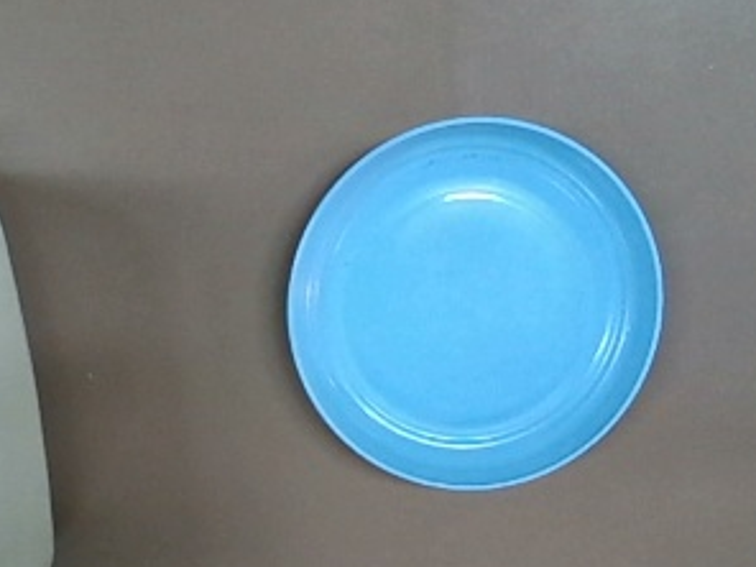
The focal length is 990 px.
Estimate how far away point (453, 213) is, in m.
0.528
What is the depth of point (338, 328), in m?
0.536
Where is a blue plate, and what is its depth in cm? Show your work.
Location: (476, 274)
Edges: (289, 303), (662, 303)
Apparent size = 662 - 289 = 373 px
Actual size ≈ 20.1 cm
Distance = focal length × actual size / apparent size = 990 × 20.1 / 373 = 53.3 cm
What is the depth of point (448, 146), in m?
0.514
